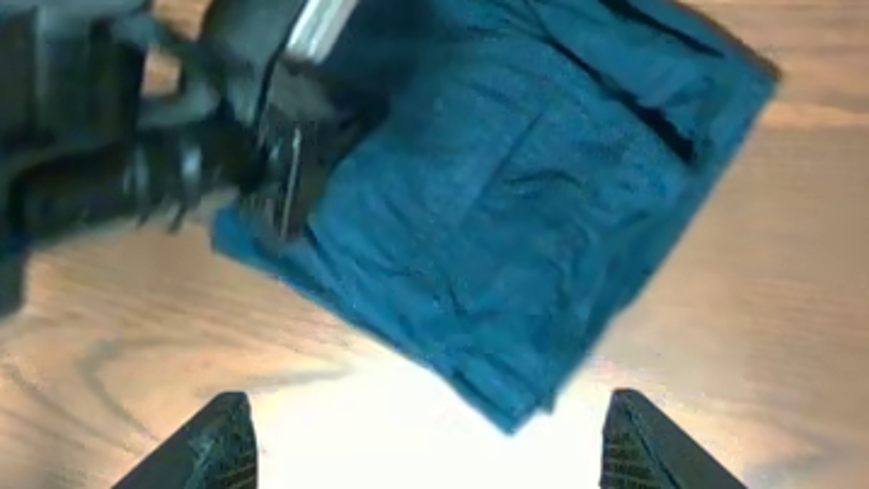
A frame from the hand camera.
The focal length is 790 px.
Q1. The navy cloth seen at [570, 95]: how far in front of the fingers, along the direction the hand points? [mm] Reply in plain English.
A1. For the fingertips to be even with the navy cloth seen at [570, 95], the arm must advance 378mm.

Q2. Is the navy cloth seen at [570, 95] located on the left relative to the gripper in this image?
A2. no

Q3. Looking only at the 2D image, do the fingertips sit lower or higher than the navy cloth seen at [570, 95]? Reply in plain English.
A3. The fingertips are lower in the 2D image.

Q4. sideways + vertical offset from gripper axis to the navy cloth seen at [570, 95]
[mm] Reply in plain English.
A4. In the gripper's frame, pointing the fingers straight at the navy cloth seen at [570, 95] calls for a shift of 84mm right and 87mm down.

